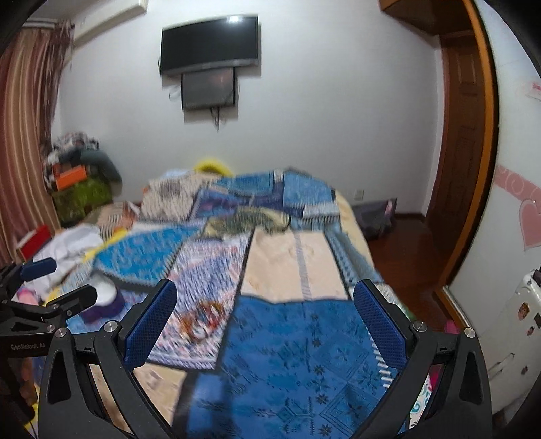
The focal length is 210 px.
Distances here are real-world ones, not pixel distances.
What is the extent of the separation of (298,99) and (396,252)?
136.3cm

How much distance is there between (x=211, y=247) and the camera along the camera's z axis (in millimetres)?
433

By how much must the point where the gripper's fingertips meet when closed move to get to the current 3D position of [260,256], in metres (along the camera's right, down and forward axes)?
(-0.007, 0.024, 0.252)

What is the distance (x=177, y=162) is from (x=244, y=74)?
0.860 m

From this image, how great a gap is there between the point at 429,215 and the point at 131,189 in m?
2.887

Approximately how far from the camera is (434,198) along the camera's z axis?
5.071 ft

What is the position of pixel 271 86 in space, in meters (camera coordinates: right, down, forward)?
(0.056, -0.981, 1.271)

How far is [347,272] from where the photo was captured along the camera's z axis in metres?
0.340

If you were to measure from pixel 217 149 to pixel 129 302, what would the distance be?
4.562 ft

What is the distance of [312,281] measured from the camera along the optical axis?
327mm

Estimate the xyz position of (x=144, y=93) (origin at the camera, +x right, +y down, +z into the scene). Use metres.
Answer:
(-0.946, -1.033, 1.219)

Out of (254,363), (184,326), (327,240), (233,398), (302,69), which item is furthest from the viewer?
(302,69)

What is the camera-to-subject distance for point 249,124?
1408 millimetres

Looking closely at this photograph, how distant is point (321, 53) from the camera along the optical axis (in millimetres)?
1126

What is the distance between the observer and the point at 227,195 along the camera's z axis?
2.651 feet

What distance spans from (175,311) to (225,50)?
1564 mm

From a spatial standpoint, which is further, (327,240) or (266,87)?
(266,87)

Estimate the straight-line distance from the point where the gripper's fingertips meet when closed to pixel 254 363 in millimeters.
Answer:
116

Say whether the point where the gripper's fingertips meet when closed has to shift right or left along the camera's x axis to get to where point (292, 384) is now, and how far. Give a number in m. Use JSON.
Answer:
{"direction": "right", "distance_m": 0.027}

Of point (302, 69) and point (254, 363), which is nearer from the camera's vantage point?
point (254, 363)

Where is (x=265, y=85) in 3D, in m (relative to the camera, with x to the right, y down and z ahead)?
(0.013, -0.987, 1.266)

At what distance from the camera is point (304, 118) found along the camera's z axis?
1.387m

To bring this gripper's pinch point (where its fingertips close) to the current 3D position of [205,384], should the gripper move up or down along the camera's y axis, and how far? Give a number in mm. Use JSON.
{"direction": "down", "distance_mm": 109}

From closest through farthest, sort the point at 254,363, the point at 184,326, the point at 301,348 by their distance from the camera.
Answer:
the point at 254,363, the point at 301,348, the point at 184,326

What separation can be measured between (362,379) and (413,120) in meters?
1.998

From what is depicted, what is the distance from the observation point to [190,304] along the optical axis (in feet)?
0.861

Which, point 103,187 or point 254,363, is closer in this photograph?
point 254,363
